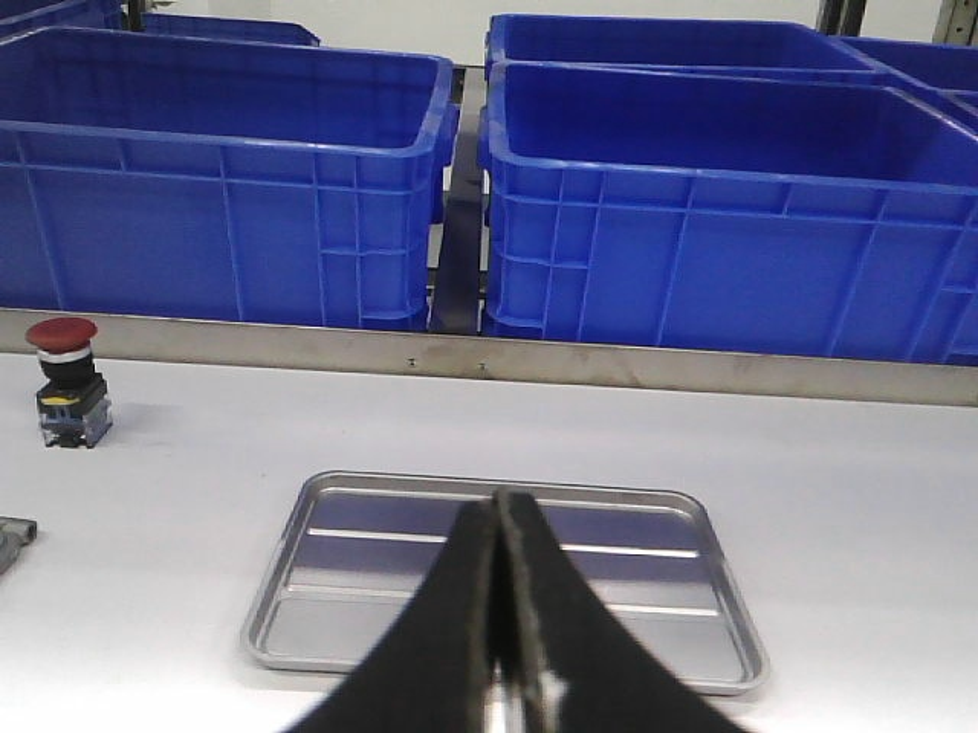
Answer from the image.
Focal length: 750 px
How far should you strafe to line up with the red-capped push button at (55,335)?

26.2 cm left

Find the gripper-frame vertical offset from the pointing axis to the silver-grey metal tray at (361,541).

17.1 cm down

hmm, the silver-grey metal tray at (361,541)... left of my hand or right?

left

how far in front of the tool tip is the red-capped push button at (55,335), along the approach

32.8 cm

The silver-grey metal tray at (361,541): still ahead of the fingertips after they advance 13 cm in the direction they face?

yes

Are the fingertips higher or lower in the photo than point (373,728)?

higher

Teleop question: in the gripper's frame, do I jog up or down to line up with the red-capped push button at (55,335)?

down

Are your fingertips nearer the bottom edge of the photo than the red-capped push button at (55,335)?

yes

